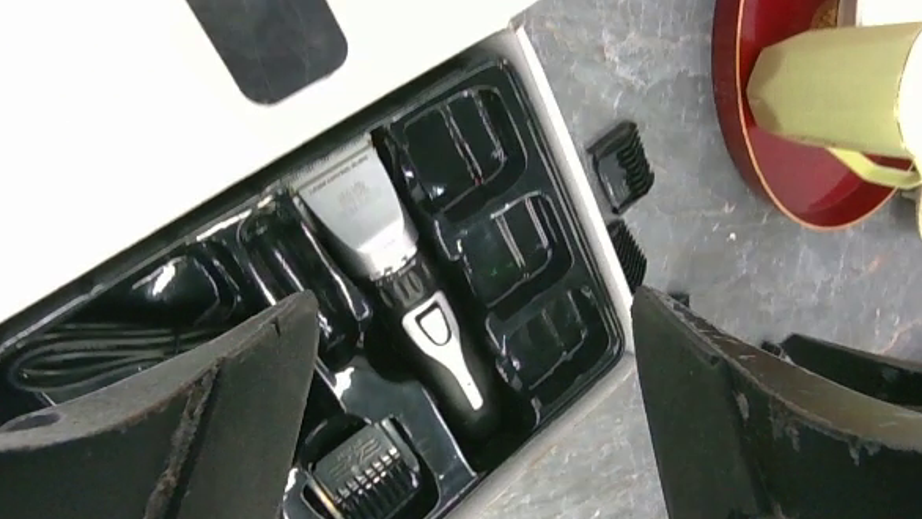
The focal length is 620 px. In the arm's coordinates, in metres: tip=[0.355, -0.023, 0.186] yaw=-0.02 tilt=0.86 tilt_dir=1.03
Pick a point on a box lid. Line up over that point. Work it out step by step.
Box lid: pixel (114, 121)
Going straight down, the gripper lands at: (320, 225)
Gap right in the image ≈ -0.073 m
Gap up in the image ≈ 0.045 m
Image right, in the arm's axes = (cos(yaw), sin(yaw)) = (cos(-0.02), sin(-0.02)) = (1.000, -0.020)
Image up, in the arm's axes = (-sin(yaw), cos(yaw)) = (0.020, 1.000)
Move = gap right × image right + gap up × image up = -0.073 × (1.000, -0.020) + 0.045 × (0.020, 1.000) = (-0.072, 0.046) m
New position = tip + move = (0.355, -0.023) + (-0.072, 0.046) = (0.283, 0.023) m
Distance to move = √((-0.072)² + 0.046²) = 0.085 m
Lined up before the move (within 0.02 m)? 0.085 ≥ 0.02, so no
